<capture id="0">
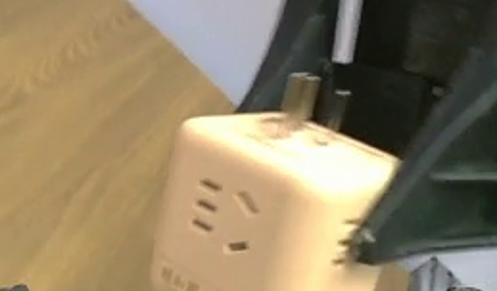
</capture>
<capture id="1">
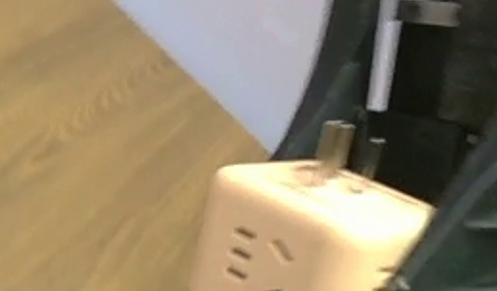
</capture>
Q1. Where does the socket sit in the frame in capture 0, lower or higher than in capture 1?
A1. higher

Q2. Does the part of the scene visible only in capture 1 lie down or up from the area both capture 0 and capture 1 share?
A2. up

